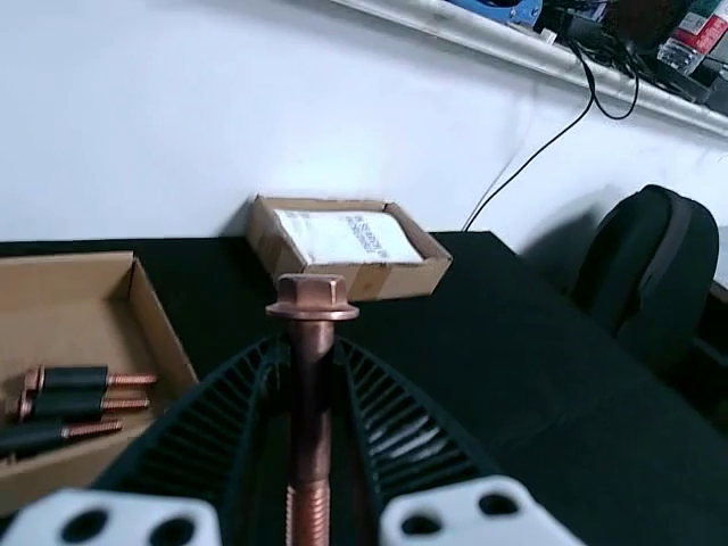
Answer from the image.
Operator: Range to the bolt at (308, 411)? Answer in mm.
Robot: 122 millimetres, roughly.
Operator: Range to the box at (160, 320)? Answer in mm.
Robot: 334 millimetres, roughly.
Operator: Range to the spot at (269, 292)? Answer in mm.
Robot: 453 millimetres, roughly.
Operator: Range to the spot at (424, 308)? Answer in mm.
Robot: 536 millimetres, roughly.
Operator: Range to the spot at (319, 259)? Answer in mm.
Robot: 440 millimetres, roughly.
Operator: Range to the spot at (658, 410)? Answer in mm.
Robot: 558 millimetres, roughly.
